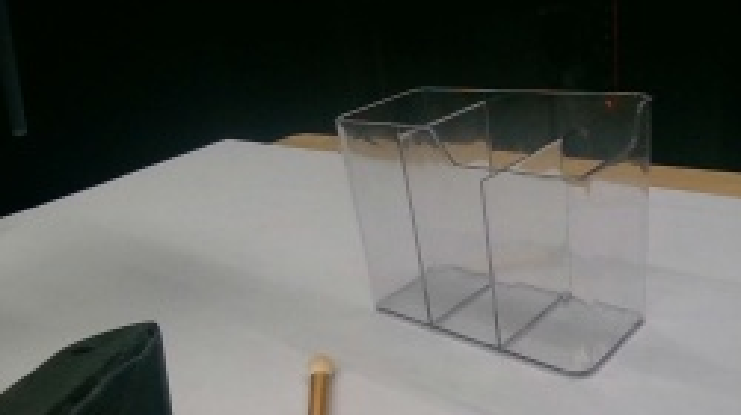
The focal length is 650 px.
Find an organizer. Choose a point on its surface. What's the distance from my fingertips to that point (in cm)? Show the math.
Where the fingertips would meet: pixel (476, 336), depth ≈ 11.2 cm
Organizer: pixel (511, 226), depth ≈ 25.1 cm
Forward = object depth - fingertip depth = 25.1 - 11.2 = 13.9 cm
Right of the fingertips ≈ 2.4 cm
Down from the fingertips ≈ -3.5 cm
Total distance = √(forward² + right² + down²) = √(13.9² + 2.4² + (-3.5)²) = 14.5 cm
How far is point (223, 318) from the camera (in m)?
0.358
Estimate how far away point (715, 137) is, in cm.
163.2
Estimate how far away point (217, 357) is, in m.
0.322
